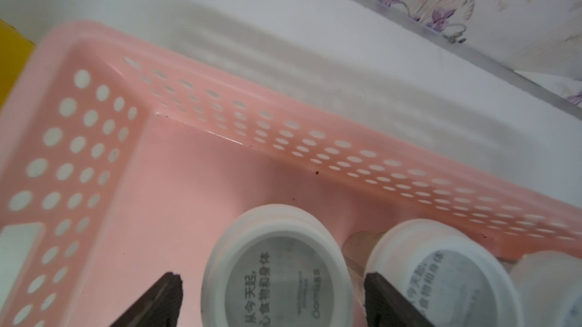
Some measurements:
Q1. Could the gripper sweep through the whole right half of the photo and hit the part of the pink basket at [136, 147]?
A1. no

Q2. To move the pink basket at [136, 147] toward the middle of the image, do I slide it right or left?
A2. right

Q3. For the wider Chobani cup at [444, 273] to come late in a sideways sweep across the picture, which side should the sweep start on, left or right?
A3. left

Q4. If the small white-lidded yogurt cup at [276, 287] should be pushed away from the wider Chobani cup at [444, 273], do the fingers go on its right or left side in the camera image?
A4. right

